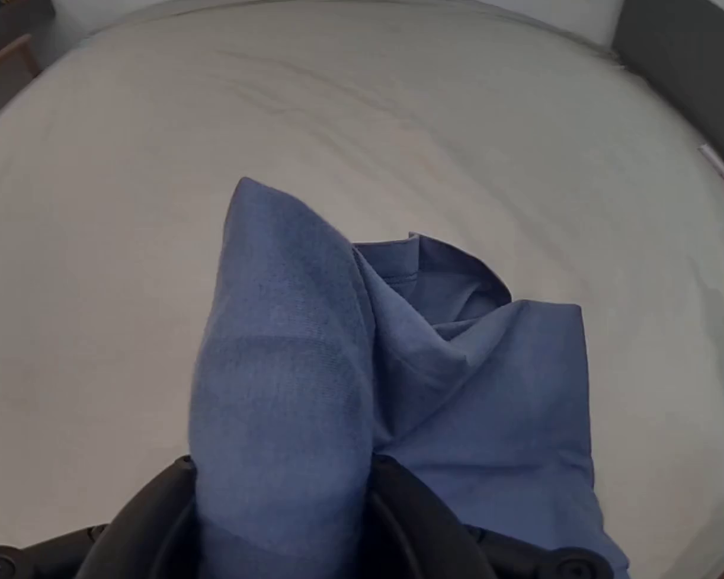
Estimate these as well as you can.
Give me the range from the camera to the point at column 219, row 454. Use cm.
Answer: About 7.1 centimetres from the camera.
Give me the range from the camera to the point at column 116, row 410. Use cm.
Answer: About 14.3 centimetres from the camera.
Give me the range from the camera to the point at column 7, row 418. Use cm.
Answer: About 12.0 centimetres from the camera.
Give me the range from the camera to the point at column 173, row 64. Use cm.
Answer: About 38.7 centimetres from the camera.
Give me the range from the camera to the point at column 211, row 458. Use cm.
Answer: About 7.1 centimetres from the camera.
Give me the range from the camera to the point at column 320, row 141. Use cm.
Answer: About 28.1 centimetres from the camera.
